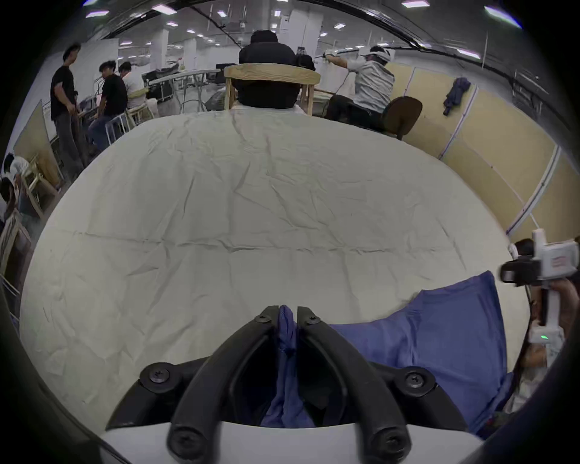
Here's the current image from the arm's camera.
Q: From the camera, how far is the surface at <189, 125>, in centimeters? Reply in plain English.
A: From the viewpoint of this photo, the surface at <189, 125> is 45.1 cm away.
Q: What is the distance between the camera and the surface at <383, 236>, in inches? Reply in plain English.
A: The distance from the camera to the surface at <383, 236> is 9.8 in.
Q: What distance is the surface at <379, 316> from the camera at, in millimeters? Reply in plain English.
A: The surface at <379, 316> sits 168 mm from the camera.
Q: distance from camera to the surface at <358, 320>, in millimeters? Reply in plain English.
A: Relative to the camera, the surface at <358, 320> sits at a depth of 164 mm.
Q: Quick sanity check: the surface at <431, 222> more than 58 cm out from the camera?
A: no
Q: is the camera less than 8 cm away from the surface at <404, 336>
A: no
